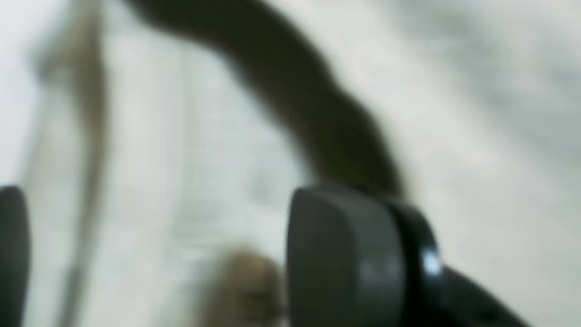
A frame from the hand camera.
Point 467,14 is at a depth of 0.233 metres.
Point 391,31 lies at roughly 0.212 metres from the camera.
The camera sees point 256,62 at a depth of 0.158 metres.
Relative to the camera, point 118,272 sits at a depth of 0.125 metres.
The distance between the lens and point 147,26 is 0.149 metres.
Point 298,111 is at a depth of 0.162 metres.
